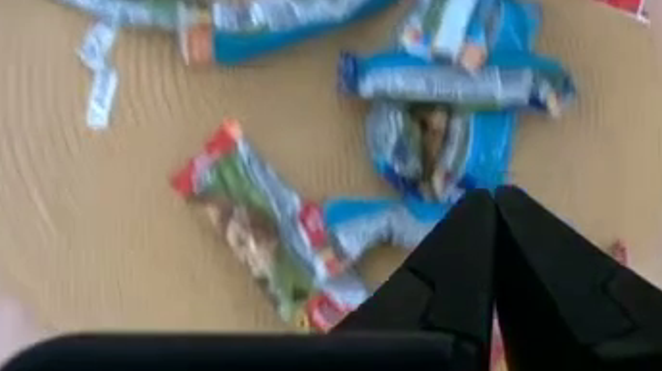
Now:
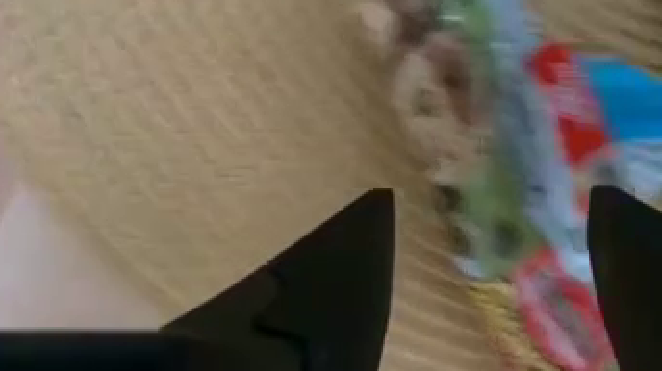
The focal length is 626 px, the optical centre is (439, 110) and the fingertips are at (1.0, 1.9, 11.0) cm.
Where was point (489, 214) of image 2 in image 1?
[286, 282]
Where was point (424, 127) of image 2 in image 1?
[243, 251]
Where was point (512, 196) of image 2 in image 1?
[295, 271]
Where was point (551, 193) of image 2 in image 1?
[315, 266]
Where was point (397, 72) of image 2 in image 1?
[226, 232]
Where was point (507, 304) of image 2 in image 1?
[308, 329]
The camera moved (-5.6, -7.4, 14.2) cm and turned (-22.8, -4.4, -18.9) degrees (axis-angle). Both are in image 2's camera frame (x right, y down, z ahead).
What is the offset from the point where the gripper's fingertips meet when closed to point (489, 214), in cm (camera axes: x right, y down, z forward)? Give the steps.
In image 1: (286, 282)
Lens distortion: small
Without the rotation = (286, 282) rotated by (22.8, 4.4, 18.9) degrees = (332, -17)
Shift in y = -17 - 214 = -231 px
Pixels from centre = -17 - 110 = -127 px
Depth = (focal length · move down - pixels from centre · move ahead) / shift = (626 · (-7.4) - (-127) · 14.2) / (-231) = (-4632.4 - (-1803.4)) / (-231) = -2829 / (-231) = 12.2 cm
Right of the camera = (x - centre x) · depth / focal length = (489 - 439) · 12.2 / 626 = 1.0 cm
Down from the camera = (y - centre y) · depth / focal length = (214 - 110) · 12.2 / 626 = 2.0 cm
Offset = (right, down, depth) - fingertips = (1.0, 2.0, 12.2) - (1.0, 1.9, 11.0) = (0.0, 0.1, 1.2) cm
Between the fingers? maybe
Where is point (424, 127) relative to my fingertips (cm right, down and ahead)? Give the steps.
In image 1: (243, 251)
Lens distortion: small
Without the rotation = (243, 251) rotated by (22.8, 4.4, 18.9) degrees = (299, -60)
Shift in y = -60 - 127 = -187 px
Pixels from centre = -60 - 110 = -170 px
Depth = (focal length · move down - pixels from centre · move ahead) / shift = (626 · (-7.4) - (-170) · 14.2) / (-187) = (-4632.4 - (-2414)) / (-187) = -2218.4 / (-187) = 11.9 cm
Right of the camera = (x - centre x) · depth / focal length = (424 - 439) · 11.9 / 626 = -0.3 cm
Down from the camera = (y - centre y) · depth / focal length = (127 - 110) · 11.9 / 626 = 0.3 cm
Offset = (right, down, depth) - fingertips = (-0.3, 0.3, 11.9) - (1.0, 1.9, 11.0) = (-1.3, -1.6, 0.9) cm
Between the fingers? maybe
